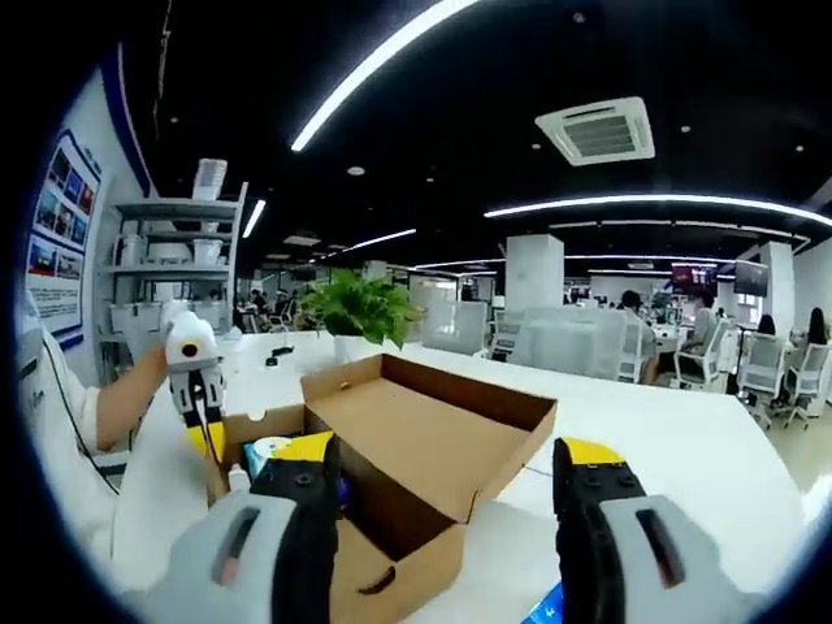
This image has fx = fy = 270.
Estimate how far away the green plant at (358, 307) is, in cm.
82.4
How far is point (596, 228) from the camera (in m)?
4.127
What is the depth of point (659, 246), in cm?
406.8
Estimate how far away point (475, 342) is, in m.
1.892
